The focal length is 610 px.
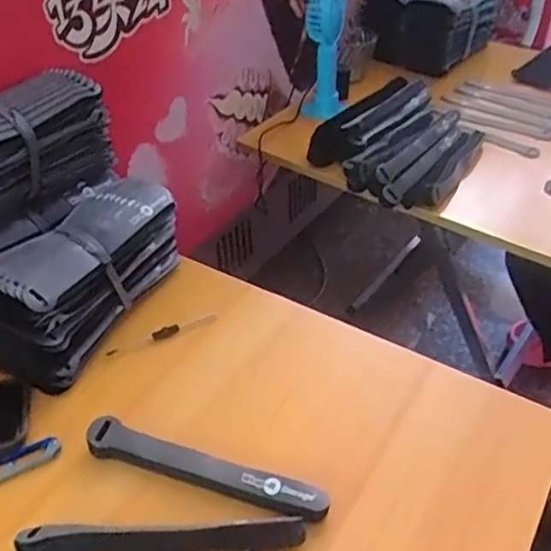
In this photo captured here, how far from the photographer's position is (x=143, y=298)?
24.55 inches

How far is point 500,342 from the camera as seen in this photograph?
131.5cm

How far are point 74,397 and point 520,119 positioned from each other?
81.8 cm

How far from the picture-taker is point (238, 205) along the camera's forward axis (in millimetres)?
1156

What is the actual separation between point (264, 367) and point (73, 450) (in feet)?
0.59

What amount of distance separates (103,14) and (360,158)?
373mm

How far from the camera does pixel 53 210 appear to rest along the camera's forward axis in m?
0.62

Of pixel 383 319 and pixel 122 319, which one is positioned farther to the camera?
pixel 383 319

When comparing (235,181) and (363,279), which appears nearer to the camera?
(235,181)

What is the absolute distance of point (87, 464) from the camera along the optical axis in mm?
491

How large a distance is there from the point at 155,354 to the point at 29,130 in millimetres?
238

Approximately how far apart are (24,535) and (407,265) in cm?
109.1

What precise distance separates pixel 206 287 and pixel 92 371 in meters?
0.15

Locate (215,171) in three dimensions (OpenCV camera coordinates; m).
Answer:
(-0.099, -0.173, 1.000)

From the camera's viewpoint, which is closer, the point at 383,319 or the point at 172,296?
the point at 172,296

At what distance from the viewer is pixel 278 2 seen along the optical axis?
96.5cm

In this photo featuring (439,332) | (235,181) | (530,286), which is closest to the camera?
(530,286)

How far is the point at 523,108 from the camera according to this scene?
101.2cm

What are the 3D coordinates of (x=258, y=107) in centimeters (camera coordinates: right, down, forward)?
(-2.9, -28.1, 100.6)

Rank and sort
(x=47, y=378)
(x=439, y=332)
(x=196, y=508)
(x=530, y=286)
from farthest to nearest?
(x=439, y=332)
(x=530, y=286)
(x=47, y=378)
(x=196, y=508)

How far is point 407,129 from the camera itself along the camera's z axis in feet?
2.94

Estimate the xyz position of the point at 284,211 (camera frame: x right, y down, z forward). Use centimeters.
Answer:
(2.1, -14.6, 138.0)

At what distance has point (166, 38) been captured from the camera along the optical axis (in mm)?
782
